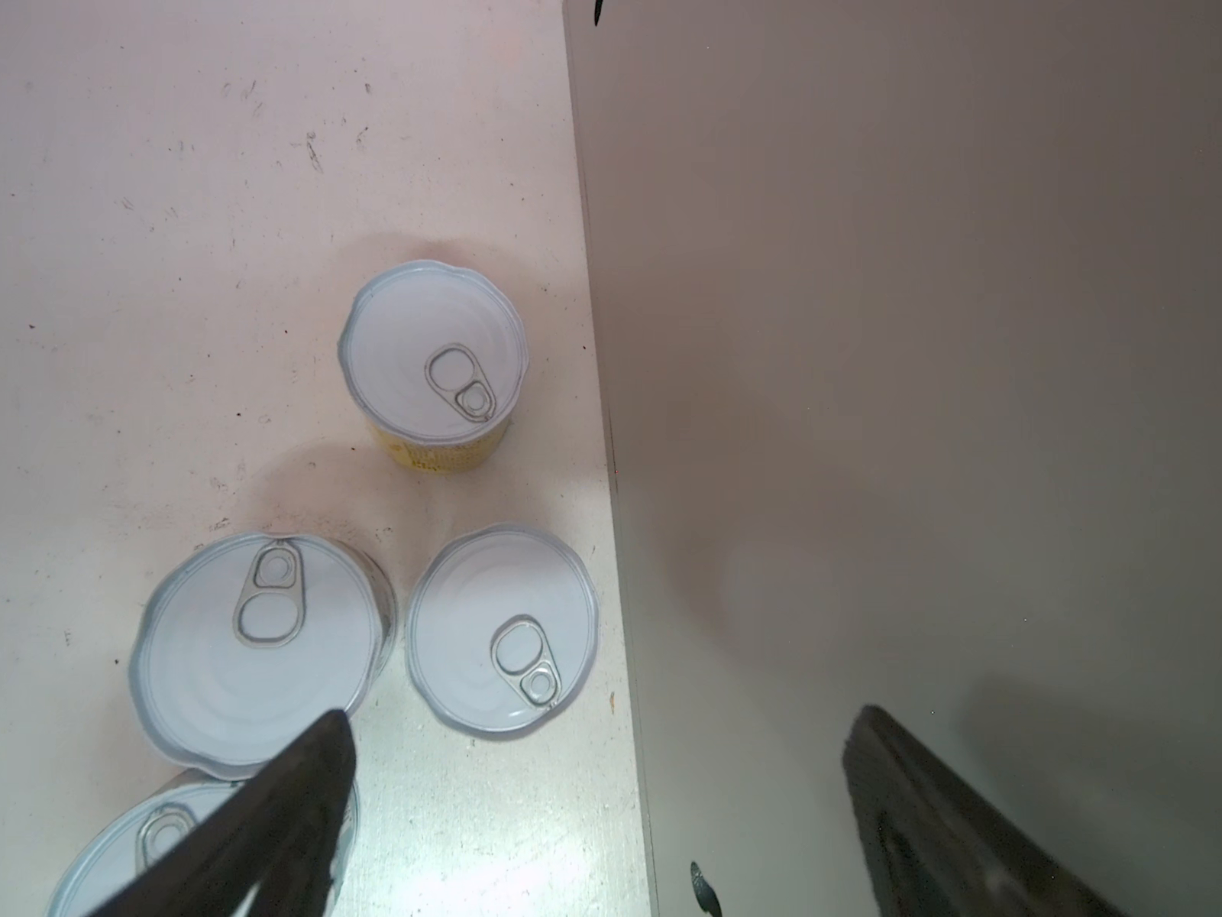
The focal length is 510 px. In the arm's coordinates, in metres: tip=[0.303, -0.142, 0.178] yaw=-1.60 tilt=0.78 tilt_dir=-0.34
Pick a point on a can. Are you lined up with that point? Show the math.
Can: pixel (433, 341)
Spot straight below the gripper: (510, 672)
Gap right in the image ≈ -0.038 m
Gap up in the image ≈ 0.120 m
Image right, in the arm's axes = (cos(yaw), sin(yaw)) = (cos(-1.60), sin(-1.60)) = (-0.029, -1.000)
Image up, in the arm's axes = (-sin(yaw), cos(yaw)) = (1.000, -0.029)
Move = gap right × image right + gap up × image up = -0.038 × (-0.029, -1.000) + 0.120 × (1.000, -0.029) = (0.121, 0.035) m
Target = tip + move = (0.303, -0.142) + (0.121, 0.035) = (0.424, -0.107) m
Length of the move = √(0.121² + 0.035²) = 0.126 m
Lined up (within 0.02 m)? 0.126 ≥ 0.02, so no
